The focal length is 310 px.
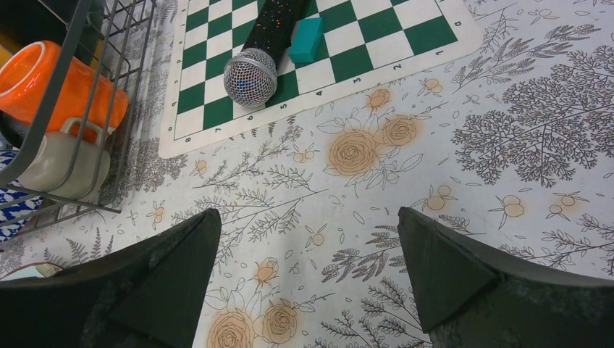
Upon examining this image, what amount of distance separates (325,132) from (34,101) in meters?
0.280

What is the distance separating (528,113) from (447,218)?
0.324ft

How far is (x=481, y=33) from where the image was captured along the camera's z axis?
26.6 cm

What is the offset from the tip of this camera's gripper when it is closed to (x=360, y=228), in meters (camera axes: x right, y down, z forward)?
(0.038, 0.019, 0.083)

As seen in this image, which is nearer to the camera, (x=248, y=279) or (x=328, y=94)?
(x=248, y=279)

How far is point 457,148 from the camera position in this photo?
23.2 cm

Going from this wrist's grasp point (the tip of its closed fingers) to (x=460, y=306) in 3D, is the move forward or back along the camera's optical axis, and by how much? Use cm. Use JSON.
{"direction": "back", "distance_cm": 6.2}

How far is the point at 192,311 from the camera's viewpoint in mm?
116

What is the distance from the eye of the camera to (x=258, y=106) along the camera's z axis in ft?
1.047

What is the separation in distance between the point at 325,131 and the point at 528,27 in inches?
7.33

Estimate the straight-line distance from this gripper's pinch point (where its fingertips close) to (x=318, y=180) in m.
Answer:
0.113

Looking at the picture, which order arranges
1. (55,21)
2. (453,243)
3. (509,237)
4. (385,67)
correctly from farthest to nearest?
1. (55,21)
2. (385,67)
3. (509,237)
4. (453,243)

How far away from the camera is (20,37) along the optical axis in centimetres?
34.1

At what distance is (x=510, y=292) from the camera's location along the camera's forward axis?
0.066 metres

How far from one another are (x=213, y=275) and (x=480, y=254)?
0.220 meters

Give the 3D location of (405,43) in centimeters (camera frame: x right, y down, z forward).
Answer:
(8.8, -12.5, 29.0)

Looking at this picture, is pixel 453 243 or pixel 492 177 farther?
pixel 492 177

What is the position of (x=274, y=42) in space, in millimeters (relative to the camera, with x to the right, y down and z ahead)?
(-36, -135, 312)

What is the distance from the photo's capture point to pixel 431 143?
0.791 ft

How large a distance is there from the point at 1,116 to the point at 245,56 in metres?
0.266

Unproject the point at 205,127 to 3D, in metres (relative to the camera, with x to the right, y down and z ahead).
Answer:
(-0.111, -0.054, 0.334)

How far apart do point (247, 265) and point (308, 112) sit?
147mm

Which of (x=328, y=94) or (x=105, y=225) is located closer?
(x=328, y=94)

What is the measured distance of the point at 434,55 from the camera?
273 millimetres

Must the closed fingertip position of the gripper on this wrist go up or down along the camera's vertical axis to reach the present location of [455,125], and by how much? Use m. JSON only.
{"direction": "up", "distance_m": 0.058}

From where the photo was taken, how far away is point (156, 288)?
0.089 meters

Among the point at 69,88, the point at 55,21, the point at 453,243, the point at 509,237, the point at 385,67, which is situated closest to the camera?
the point at 453,243
